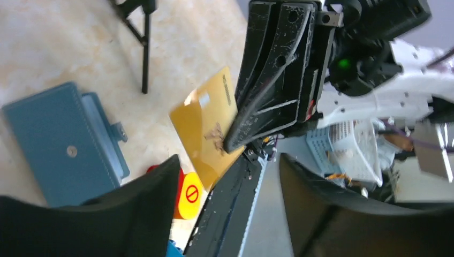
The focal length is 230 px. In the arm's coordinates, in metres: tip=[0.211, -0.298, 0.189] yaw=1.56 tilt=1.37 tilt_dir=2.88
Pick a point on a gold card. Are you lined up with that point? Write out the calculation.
Gold card: pixel (202, 117)
Where the gripper would land, going straight down: (200, 164)
Error right in the image ≈ -0.017 m
Error up in the image ≈ 0.026 m
Image right, in the arm's axes = (cos(yaw), sin(yaw)) = (cos(1.56), sin(1.56)) = (0.011, 1.000)
Image up, in the arm's axes = (-sin(yaw), cos(yaw)) = (-1.000, 0.011)
Move = error right · image right + error up · image up = -0.017 · (0.011, 1.000) + 0.026 · (-1.000, 0.011) = (-0.026, -0.017) m
Target = tip + move = (0.211, -0.298) + (-0.026, -0.017) = (0.185, -0.315) m
Length of the move = √((-0.026)² + (-0.017)²) = 0.031 m
Lined up (within 0.02 m)? 0.031 ≥ 0.02, so no
